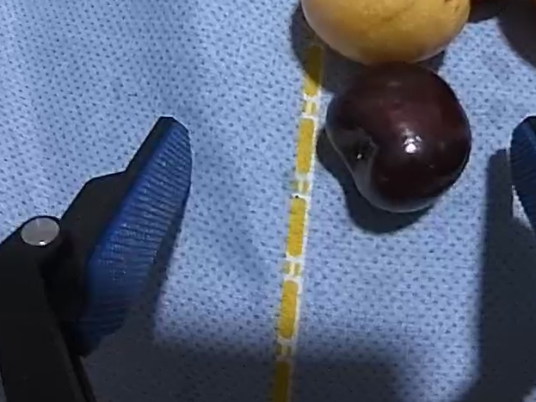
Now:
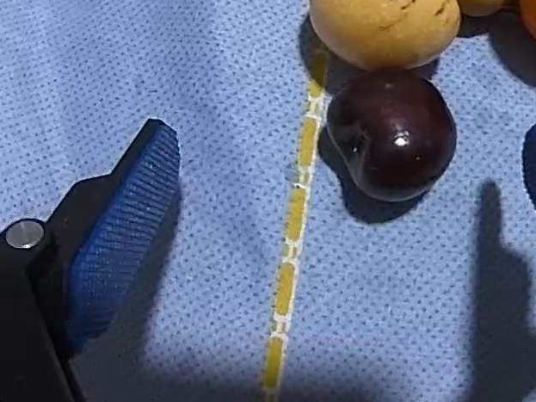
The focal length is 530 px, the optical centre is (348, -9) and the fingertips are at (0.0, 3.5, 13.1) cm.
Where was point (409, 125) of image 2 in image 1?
[420, 128]
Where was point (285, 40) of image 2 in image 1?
[275, 33]
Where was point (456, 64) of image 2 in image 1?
[464, 53]
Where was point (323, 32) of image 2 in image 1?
[318, 24]
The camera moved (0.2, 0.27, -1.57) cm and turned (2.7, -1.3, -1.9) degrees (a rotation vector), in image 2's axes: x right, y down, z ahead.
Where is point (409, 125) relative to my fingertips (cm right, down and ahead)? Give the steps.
In image 1: (420, 128)
Lens distortion: small
Corrected for the turn = (420, 128) rotated by (-2.7, 1.3, 1.9) degrees = (428, 158)
Disparity in y = 158 − 125 = 33 px
Pixels from centre = 158 − (-9) = 167 px
Depth = (focal length × move down − pixels from centre × move ahead) ÷ disparity = (530 × 0.27 − 167 × (-1.57)) ÷ 33 = (143.1 − (-262.19)) ÷ 33 = 405.29 ÷ 33 = 12.3 cm
Right of the camera = (x − centre x) × depth ÷ focal length = (409 − 348) × 12.3 ÷ 530 = 1.4 cm
Down from the camera = (y − centre y) × depth ÷ focal length = (125 − (-9)) × 12.3 ÷ 530 = 3.1 cm
From the fingertips = (right, down, depth) − fingertips = (1.4, 3.1, 12.3) − (0.0, 3.5, 13.1) = (1.4, -0.4, -0.8) cm
Between the fingers? yes
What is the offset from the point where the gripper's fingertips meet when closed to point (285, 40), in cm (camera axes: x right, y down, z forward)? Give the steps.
In image 1: (275, 33)
Lens distortion: small
Corrected for the turn = (275, 33) rotated by (-2.7, 1.3, 1.9) degrees = (285, 56)
Disparity in y = 56 − 40 = 16 px
Pixels from centre = 56 − (-9) = 65 px
Depth = (focal length × move down − pixels from centre × move ahead) ÷ disparity = (530 × 0.27 − 65 × (-1.57)) ÷ 16 = (143.1 − (-102.05)) ÷ 16 = 245.15 ÷ 16 = 15.3 cm
Right of the camera = (x − centre x) × depth ÷ focal length = (285 − 348) × 15.3 ÷ 530 = -1.8 cm
Down from the camera = (y − centre y) × depth ÷ focal length = (40 − (-9)) × 15.3 ÷ 530 = 1.4 cm
From the fingertips = (right, down, depth) − fingertips = (-1.8, 1.4, 15.3) − (0.0, 3.5, 13.1) = (-1.8, -2.1, 2.2) cm
Between the fingers? no
